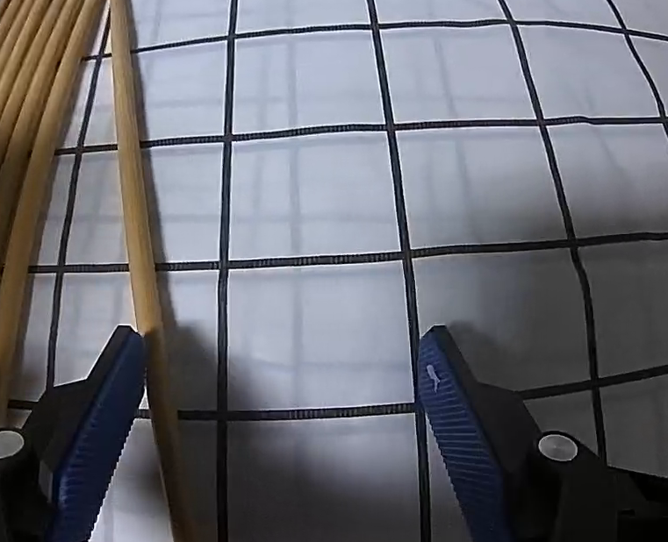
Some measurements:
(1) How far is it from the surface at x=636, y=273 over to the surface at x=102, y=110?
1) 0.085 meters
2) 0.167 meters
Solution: 2) 0.167 meters
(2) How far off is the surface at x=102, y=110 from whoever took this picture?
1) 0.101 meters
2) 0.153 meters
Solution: 2) 0.153 meters
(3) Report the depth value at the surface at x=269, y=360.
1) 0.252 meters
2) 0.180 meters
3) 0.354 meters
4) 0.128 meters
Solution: 4) 0.128 meters
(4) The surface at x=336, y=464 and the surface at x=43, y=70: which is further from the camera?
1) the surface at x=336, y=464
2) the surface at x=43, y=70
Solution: 2) the surface at x=43, y=70
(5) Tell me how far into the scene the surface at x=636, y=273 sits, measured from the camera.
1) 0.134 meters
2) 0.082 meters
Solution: 1) 0.134 meters
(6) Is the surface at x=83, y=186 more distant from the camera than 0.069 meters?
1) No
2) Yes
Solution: 2) Yes
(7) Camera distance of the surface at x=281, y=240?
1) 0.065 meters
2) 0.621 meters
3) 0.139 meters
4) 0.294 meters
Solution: 3) 0.139 meters
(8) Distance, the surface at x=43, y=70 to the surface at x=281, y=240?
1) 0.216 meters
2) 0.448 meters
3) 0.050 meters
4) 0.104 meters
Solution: 4) 0.104 meters
